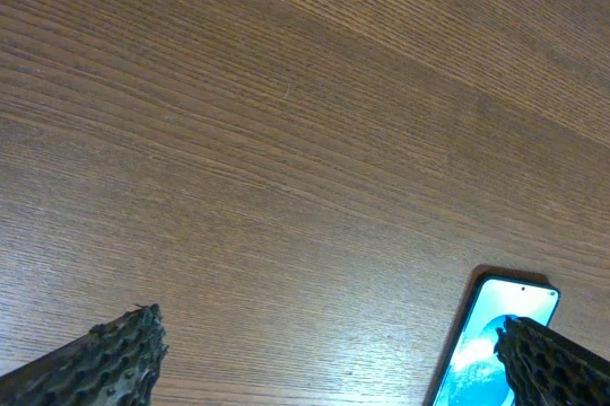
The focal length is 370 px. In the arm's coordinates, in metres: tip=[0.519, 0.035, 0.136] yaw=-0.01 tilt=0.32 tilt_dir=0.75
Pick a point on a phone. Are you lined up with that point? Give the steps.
Phone: at (472, 381)
Spot straight below the gripper: (285, 203)
Offset right in the picture ~ 0.149 m
Offset up in the picture ~ -0.158 m
Picture right, in the arm's axes = (cos(yaw), sin(yaw)) = (cos(-0.01), sin(-0.01)) = (1.000, -0.010)
Picture up, in the arm's axes = (-sin(yaw), cos(yaw)) = (0.010, 1.000)
Move = offset right * picture right + offset up * picture up = 0.149 * (1.000, -0.010) + (-0.158) * (0.010, 1.000) = (0.147, -0.159) m
Goal = tip + move = (0.519, 0.035) + (0.147, -0.159) = (0.666, -0.124) m
Length of the move = sqrt(0.147**2 + (-0.159)**2) = 0.217 m
Lined up (within 0.02 m)? 0.217 >= 0.02, so no
